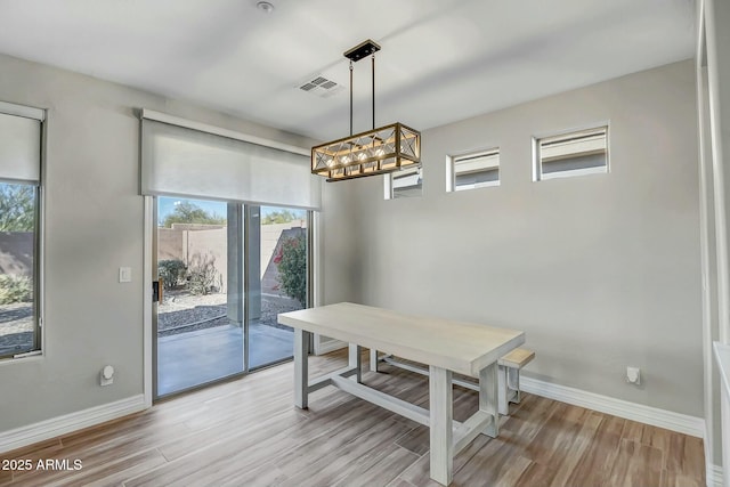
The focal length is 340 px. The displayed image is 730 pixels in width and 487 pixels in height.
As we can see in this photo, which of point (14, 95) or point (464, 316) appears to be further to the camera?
point (464, 316)

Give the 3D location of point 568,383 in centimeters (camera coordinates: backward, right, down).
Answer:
(-306, 182, 126)

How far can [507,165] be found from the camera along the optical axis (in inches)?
135

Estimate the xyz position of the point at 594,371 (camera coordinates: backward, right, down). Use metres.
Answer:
(-2.93, 1.97, 1.09)

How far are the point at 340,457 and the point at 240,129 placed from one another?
325 cm

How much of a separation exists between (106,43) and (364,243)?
328 cm

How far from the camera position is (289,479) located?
2.07 metres

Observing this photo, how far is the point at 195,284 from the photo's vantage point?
11.3ft

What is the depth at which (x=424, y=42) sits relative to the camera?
7.67ft

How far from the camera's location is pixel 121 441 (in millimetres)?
2477

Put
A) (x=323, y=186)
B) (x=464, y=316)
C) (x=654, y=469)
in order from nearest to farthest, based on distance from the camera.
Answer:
(x=654, y=469) → (x=464, y=316) → (x=323, y=186)

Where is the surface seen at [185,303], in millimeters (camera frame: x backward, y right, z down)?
(-3383, -1778, 598)

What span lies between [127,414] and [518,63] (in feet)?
13.9

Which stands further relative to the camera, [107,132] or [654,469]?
[107,132]

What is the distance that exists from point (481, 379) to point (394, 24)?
249 centimetres

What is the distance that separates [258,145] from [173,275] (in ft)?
5.29

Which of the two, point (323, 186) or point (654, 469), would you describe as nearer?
point (654, 469)

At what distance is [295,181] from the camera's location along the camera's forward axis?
415cm

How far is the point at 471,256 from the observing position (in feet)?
12.1

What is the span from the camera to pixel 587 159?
10.2ft

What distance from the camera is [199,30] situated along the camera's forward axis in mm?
2182

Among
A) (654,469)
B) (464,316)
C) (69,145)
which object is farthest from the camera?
(464,316)

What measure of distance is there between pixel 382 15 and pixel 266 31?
0.76m
